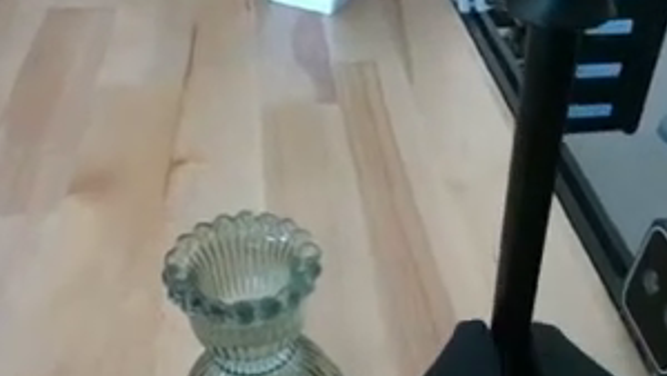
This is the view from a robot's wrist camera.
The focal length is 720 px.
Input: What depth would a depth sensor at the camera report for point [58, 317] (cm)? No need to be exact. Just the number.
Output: 30
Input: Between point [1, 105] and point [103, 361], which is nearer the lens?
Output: point [103, 361]
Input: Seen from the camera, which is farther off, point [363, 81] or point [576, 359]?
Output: point [363, 81]
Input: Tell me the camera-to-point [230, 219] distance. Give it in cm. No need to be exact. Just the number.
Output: 20
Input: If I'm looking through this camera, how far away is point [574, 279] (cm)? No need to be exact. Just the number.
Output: 31
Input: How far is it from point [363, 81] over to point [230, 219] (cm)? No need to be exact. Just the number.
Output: 26
